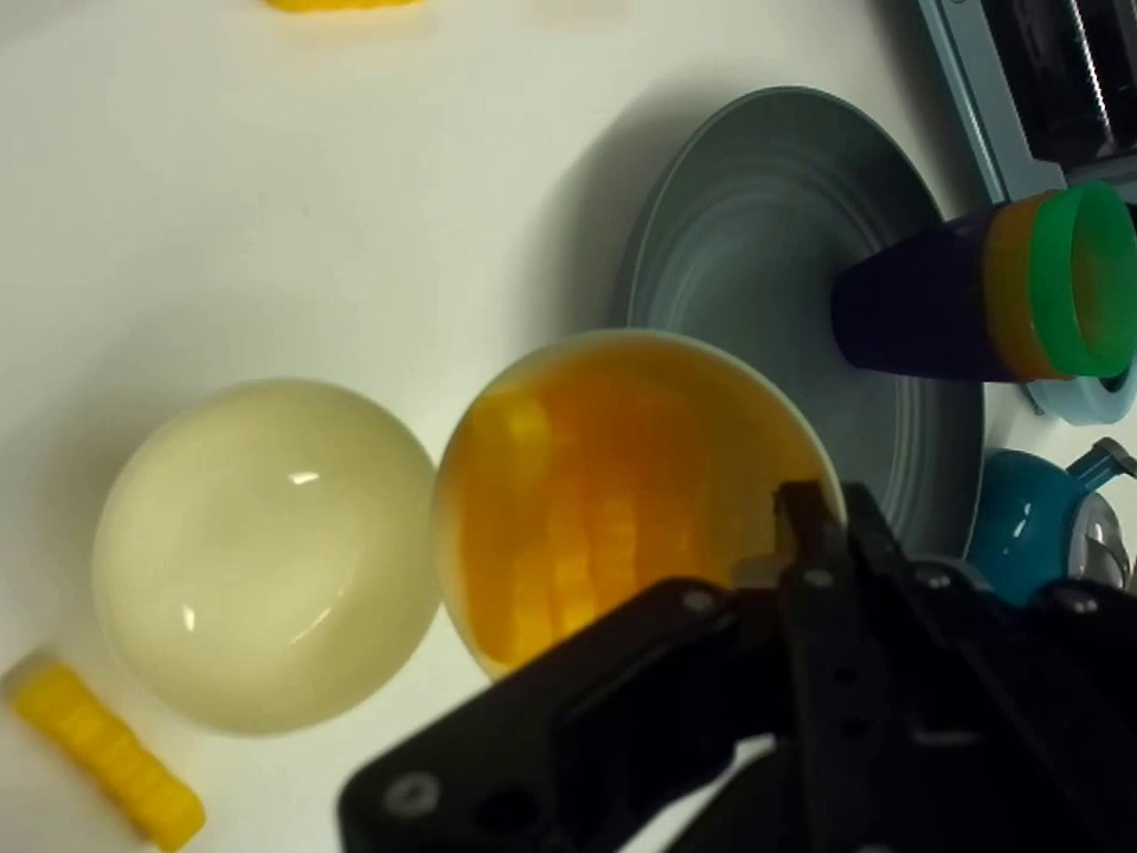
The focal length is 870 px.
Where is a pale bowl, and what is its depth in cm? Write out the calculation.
Pixel: (265, 556)
Opposite edges: (255, 381), (272, 735)
Apparent size = sqrt((272 - 255)**2 + (735 - 381)**2) = 354 px
Actual size ~ 8.2 cm
Distance = focal length * actual size / apparent size = 870 * 8.2 / 354 = 20.2 cm
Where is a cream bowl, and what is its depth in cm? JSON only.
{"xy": [746, 463], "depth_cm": 17.0}
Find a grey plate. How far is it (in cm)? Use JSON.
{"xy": [715, 261], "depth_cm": 35.6}
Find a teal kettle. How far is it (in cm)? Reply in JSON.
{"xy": [1022, 523], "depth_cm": 44.2}
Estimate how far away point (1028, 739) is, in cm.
8.7
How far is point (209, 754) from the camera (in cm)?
22.3
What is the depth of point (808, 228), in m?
0.394
